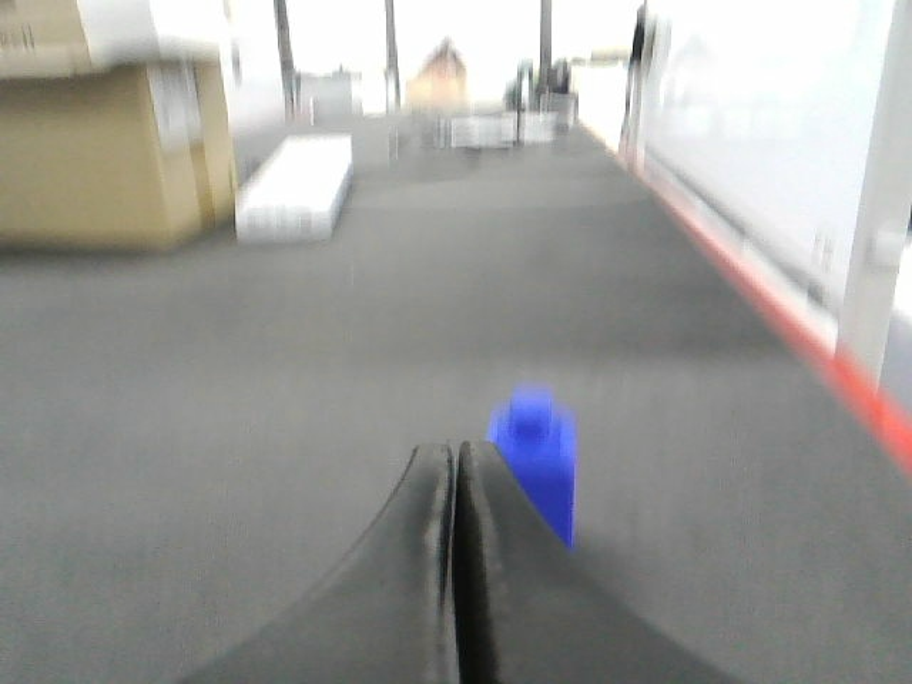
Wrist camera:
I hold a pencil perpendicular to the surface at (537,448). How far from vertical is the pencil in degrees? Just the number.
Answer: 16
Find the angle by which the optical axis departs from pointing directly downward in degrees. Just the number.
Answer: 67
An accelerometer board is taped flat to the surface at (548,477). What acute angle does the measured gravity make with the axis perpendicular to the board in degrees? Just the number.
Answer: 88
